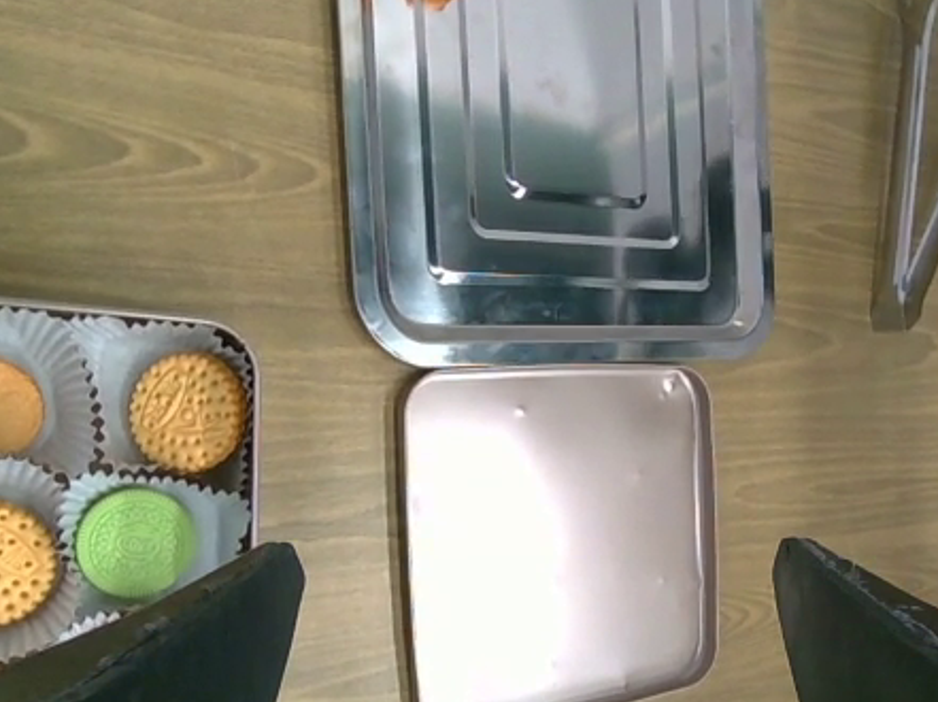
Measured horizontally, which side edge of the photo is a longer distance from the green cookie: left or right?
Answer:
Right
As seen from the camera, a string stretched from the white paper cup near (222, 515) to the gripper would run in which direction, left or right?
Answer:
Right
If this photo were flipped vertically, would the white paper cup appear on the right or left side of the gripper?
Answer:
Left
